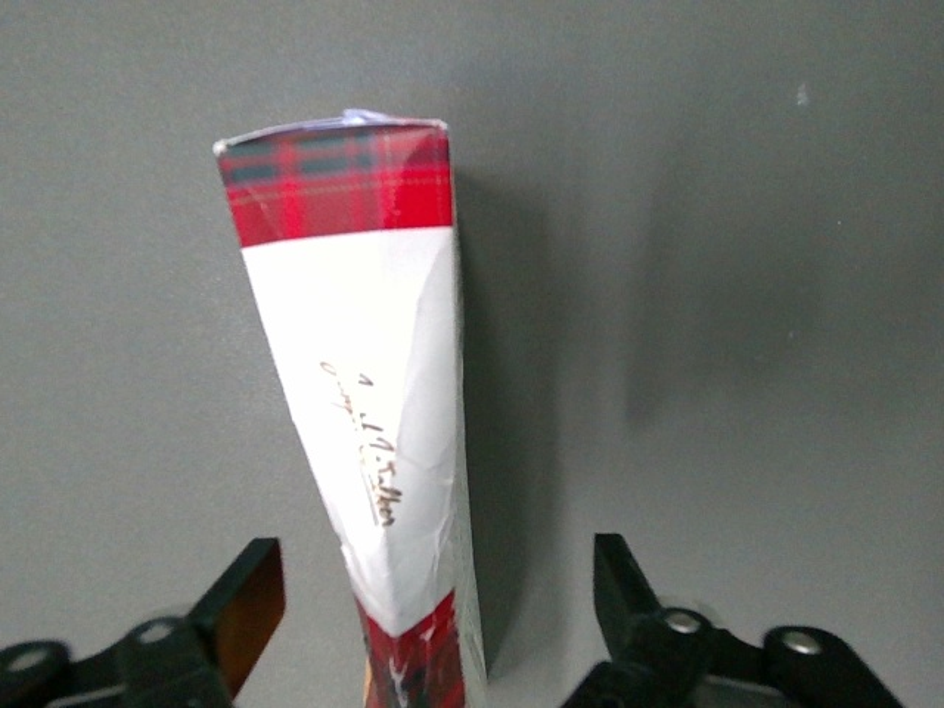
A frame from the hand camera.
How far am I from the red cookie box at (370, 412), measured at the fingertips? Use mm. 78
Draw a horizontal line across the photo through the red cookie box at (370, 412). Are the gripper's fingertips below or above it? below
